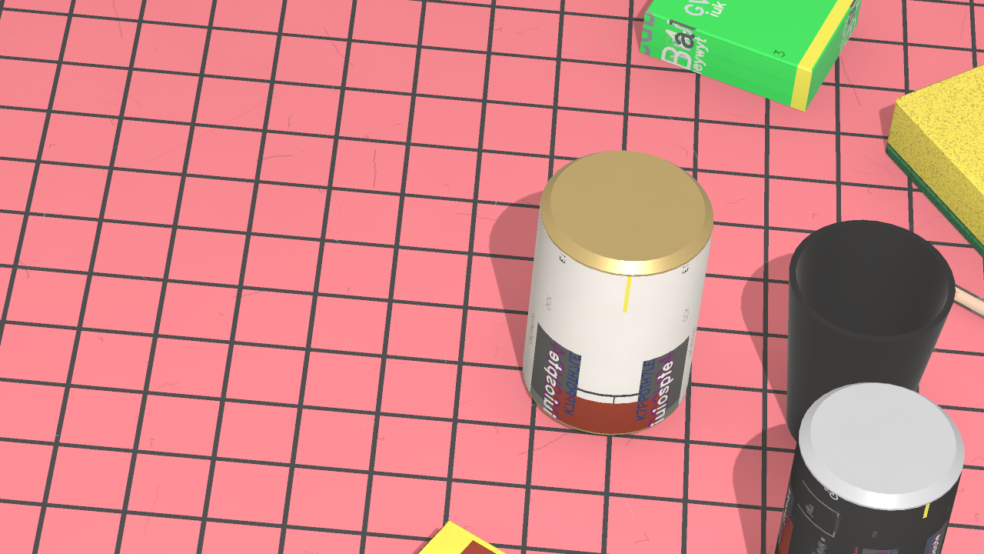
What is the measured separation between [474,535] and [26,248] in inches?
10.69

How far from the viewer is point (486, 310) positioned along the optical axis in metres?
1.554

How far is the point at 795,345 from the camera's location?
146.8cm

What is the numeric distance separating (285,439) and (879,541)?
0.284 m

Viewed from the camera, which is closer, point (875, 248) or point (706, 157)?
point (875, 248)

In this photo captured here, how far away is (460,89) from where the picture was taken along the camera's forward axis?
1653 mm

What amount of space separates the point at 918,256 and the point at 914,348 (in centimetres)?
5.2

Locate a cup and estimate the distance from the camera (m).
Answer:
[864,299], 1.504 m

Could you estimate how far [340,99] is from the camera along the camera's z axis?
1.643m

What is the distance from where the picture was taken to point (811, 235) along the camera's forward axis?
4.826ft

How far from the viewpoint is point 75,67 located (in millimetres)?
1646

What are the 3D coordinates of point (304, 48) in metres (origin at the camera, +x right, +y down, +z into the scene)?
(-0.091, -0.111, 1.666)

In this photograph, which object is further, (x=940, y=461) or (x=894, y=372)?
(x=894, y=372)

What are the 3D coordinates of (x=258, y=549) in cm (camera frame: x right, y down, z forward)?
(-9.9, 11.5, 145.0)

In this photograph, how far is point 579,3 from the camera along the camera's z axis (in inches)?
67.00

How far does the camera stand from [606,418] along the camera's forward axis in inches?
58.81

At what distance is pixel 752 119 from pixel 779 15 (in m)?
0.055

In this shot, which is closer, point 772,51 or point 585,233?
point 585,233
